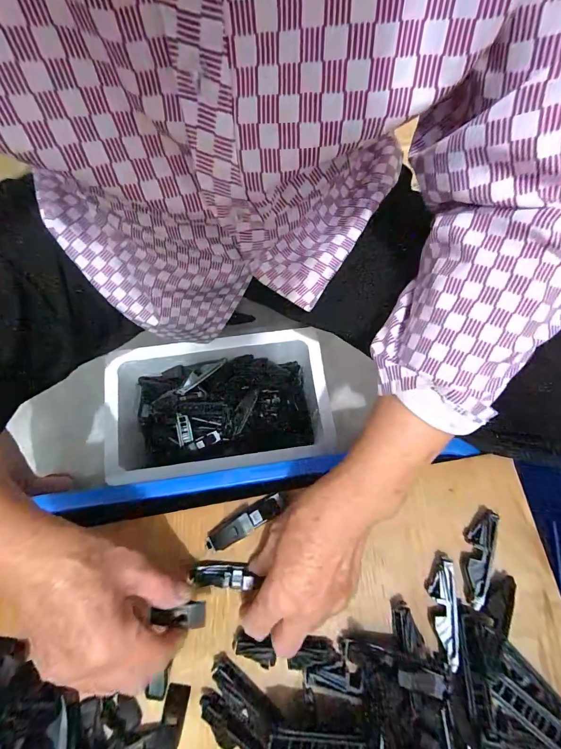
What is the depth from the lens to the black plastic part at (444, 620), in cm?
29.1
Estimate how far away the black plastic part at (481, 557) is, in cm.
30.3
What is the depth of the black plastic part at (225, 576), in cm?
29.3
